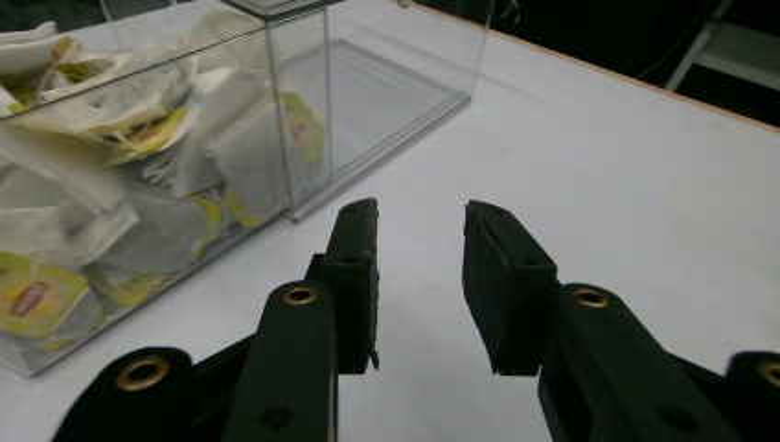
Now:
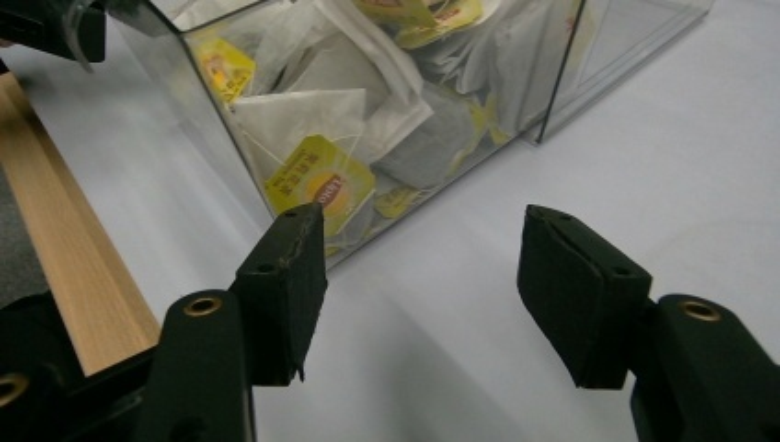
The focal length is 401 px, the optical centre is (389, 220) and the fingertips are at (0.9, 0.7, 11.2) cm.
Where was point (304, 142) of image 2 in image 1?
out of view
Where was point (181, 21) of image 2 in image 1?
out of view
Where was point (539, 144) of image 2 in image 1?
[298, 222]
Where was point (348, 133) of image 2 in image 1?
[41, 245]
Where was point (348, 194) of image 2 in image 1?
[56, 296]
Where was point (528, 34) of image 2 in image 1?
[241, 143]
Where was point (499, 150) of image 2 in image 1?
[254, 231]
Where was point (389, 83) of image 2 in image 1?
[78, 201]
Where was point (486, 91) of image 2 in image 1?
[223, 186]
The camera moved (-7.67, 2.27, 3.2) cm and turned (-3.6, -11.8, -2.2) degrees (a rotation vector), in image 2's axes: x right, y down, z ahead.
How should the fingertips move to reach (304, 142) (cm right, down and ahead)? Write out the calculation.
Same point in image 1: out of view, so can't triangulate
Depth by eye ≈ 12.3 cm
Right of the camera = (x − centre x) × depth / focal length = (304 − 389) × 12.3 / 401 = -2.6 cm
Down from the camera = (y − centre y) × depth / focal length = (142 − 220) × 12.3 / 401 = -2.4 cm
Offset = (right, down, depth) − fingertips = (-2.6, -2.4, 12.3) − (0.9, 0.7, 11.2) = (-3.5, -3.1, 1.1) cm
Between the fingers? no
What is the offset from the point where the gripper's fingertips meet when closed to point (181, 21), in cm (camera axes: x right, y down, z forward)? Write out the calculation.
Same point in image 1: out of view, so can't triangulate
Depth by eye ≈ 15.8 cm
Right of the camera = (x − centre x) × depth / focal length = (181 − 389) × 15.8 / 401 = -8.2 cm
Down from the camera = (y − centre y) × depth / focal length = (21 − 220) × 15.8 / 401 = -7.8 cm
Offset = (right, down, depth) − fingertips = (-8.2, -7.8, 15.8) − (0.9, 0.7, 11.2) = (-9.1, -8.5, 4.6) cm
Between the fingers? no
